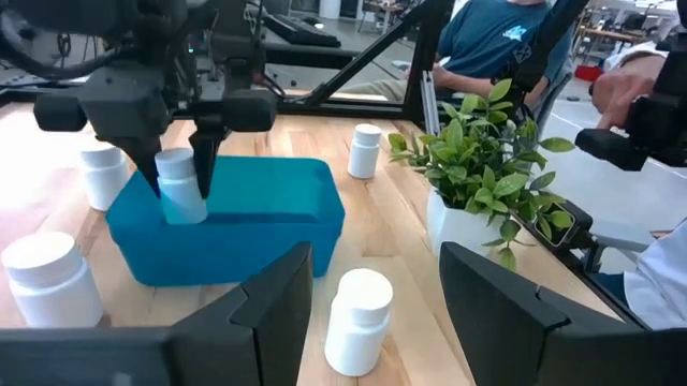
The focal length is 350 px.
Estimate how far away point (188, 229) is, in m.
0.266
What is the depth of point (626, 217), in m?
1.943
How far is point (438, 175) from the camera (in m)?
0.315
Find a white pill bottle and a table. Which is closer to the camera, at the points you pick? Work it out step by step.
White pill bottle: at (180, 190), depth ≈ 30.7 cm
Table: at (413, 249), depth ≈ 38.3 cm
Comparison: 30.7 < 38.3
Answer: white pill bottle
